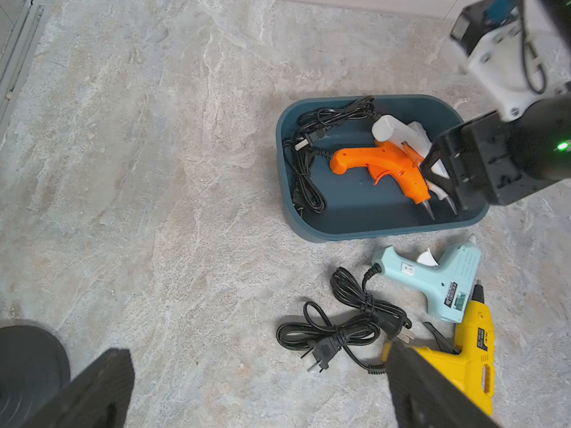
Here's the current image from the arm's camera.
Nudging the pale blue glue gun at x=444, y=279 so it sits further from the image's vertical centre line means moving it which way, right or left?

right

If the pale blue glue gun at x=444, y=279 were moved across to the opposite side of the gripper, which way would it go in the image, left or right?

left

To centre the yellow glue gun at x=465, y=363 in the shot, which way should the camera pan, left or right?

right

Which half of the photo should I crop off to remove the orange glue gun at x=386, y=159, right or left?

right

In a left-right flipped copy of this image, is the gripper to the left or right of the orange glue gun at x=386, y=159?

right

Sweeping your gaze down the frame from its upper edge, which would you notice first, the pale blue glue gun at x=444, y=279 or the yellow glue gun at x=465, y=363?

the pale blue glue gun

